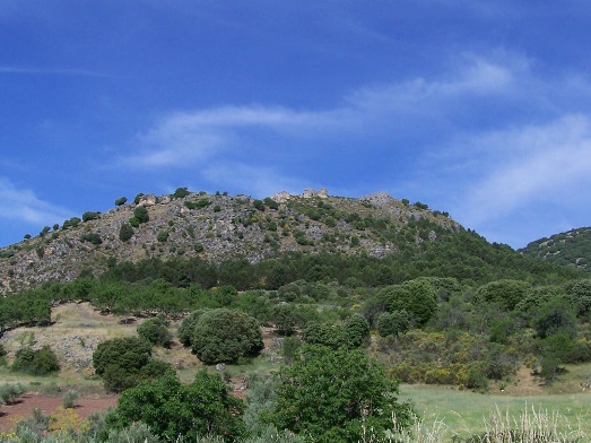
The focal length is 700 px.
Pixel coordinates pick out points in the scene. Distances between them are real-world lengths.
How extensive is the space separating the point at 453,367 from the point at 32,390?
959 inches

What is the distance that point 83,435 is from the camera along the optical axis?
18.1 m

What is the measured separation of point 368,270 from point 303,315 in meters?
21.2

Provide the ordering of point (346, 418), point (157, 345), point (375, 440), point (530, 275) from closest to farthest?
point (375, 440) < point (346, 418) < point (157, 345) < point (530, 275)

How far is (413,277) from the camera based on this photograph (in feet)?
234

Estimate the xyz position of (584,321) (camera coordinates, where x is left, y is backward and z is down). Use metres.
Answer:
(-20.13, -49.71, 7.02)

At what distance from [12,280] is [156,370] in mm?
41798

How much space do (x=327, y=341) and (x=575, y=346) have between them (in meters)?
14.8

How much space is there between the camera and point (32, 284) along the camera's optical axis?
75470mm

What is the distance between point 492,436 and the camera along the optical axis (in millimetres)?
6879

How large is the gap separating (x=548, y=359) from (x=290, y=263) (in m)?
41.6

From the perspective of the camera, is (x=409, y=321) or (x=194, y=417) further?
(x=409, y=321)

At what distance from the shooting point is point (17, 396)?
37193mm

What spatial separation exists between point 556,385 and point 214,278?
43184 millimetres

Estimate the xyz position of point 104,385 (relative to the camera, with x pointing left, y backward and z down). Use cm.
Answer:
(1125, -4026, 970)

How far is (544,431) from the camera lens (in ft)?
20.3

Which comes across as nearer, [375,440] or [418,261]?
[375,440]

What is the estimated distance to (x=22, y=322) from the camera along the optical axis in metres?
56.3

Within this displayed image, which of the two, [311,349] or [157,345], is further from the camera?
[157,345]

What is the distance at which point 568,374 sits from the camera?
3802 cm

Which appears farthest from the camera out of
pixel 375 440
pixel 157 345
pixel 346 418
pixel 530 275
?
pixel 530 275

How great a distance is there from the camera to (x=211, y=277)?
73.4 metres

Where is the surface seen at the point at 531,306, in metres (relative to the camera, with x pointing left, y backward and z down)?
(-16.88, -50.87, 6.16)
